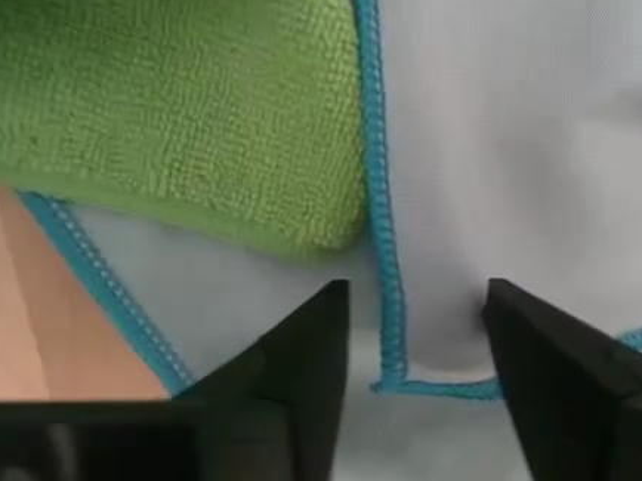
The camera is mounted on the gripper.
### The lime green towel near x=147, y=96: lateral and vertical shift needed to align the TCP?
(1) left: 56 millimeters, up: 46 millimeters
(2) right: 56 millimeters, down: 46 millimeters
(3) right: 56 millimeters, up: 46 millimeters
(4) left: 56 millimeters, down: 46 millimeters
(1) left: 56 millimeters, up: 46 millimeters

